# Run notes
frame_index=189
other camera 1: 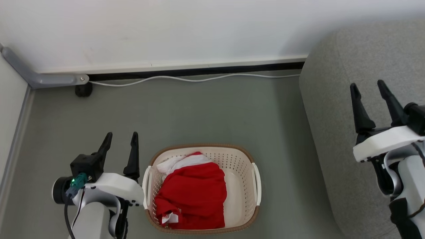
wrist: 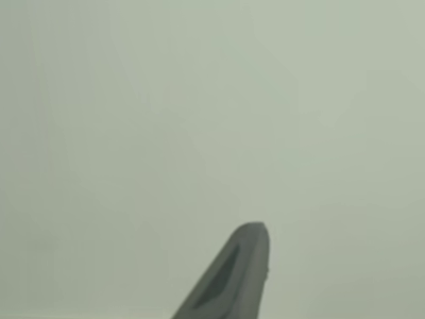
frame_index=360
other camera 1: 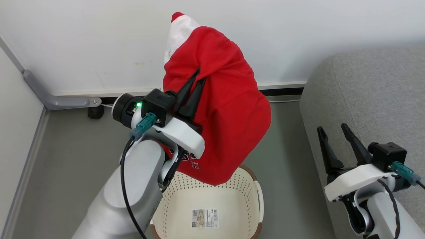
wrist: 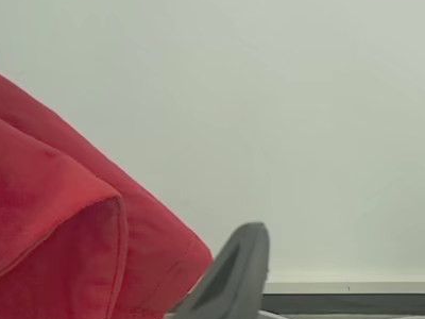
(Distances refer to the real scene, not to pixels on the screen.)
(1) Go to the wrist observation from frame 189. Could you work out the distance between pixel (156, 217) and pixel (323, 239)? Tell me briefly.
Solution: As the crow flies, pixel (156, 217) to pixel (323, 239) is 21.5 centimeters.
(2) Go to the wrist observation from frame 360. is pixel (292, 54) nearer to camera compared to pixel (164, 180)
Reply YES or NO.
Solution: YES
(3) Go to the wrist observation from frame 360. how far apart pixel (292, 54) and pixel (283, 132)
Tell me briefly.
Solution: The estimated distance from pixel (283, 132) to pixel (292, 54) is 10.6 centimeters.
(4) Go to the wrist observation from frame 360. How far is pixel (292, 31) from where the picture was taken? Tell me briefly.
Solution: The scene depth at pixel (292, 31) is 60.3 centimeters.
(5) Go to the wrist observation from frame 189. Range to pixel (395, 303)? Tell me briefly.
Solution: Pixel (395, 303) sits 65.9 centimeters from the camera.
